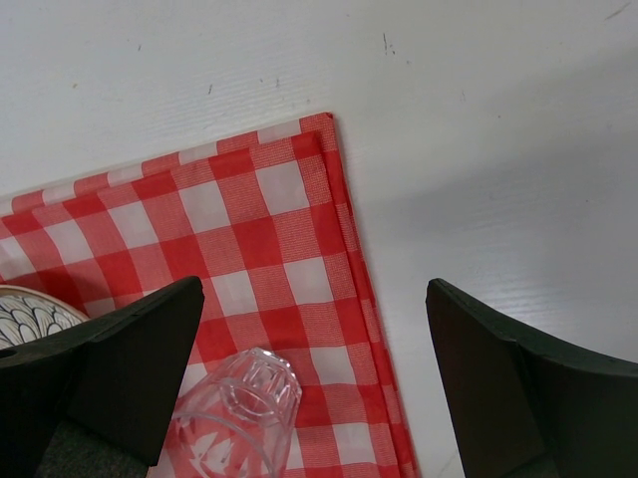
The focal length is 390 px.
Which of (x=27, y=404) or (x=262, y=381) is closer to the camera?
(x=27, y=404)

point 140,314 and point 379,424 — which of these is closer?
point 140,314

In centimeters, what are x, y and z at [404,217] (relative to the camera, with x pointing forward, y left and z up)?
(25.0, -4.9, 1.2)

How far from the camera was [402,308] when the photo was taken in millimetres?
263

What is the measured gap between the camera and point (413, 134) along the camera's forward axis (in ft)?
0.786

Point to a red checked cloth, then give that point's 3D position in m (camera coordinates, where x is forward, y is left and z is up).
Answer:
(269, 229), at (0.259, 0.038, 0.004)

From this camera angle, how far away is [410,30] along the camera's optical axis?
0.228 meters

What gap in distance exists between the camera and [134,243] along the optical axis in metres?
0.279

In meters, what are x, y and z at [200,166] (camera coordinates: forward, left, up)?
(0.254, 0.083, 0.045)

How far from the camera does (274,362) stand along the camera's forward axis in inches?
11.04

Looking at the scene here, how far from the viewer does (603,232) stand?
0.231m

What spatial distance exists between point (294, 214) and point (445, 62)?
0.129 m

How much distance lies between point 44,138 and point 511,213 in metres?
0.332

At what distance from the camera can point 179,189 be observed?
10.24 inches

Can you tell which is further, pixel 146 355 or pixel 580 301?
pixel 580 301

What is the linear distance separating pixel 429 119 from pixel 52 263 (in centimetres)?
29.2

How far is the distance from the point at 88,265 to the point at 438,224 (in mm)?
255

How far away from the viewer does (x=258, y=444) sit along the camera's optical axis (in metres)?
0.231

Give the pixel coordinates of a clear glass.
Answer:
[234,418]
